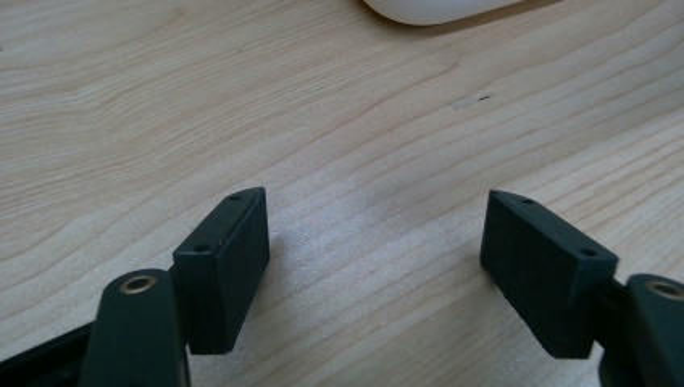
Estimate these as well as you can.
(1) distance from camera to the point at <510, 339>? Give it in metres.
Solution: 0.095 metres
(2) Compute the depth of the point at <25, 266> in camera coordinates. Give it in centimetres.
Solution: 10.4 centimetres
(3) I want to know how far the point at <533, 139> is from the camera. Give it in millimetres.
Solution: 129 millimetres
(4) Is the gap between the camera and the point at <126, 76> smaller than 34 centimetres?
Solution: Yes
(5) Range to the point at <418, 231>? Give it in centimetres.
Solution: 11.1 centimetres
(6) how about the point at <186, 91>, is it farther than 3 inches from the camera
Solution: Yes
